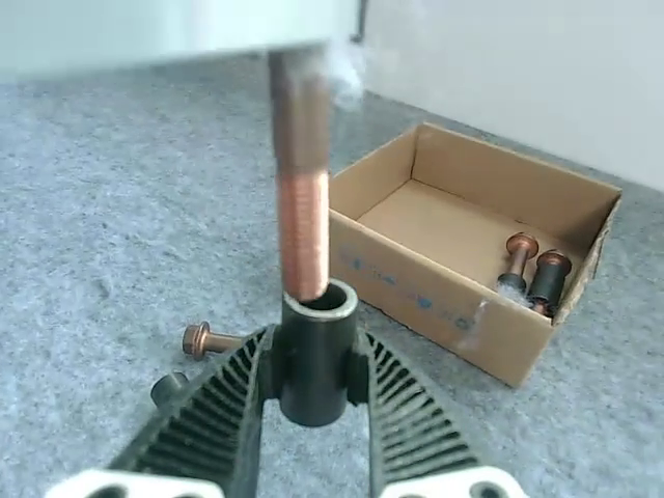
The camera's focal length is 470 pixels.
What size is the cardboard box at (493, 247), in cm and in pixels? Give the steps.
Actual size: about 15.9 cm
Edge pixels: (351, 166), (580, 296)
Size in pixels = sqrt((580 - 351)^2 + (296 - 166)^2) = 263 px
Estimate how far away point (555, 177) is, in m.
0.321
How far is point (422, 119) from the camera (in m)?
0.499
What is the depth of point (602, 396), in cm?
23.9
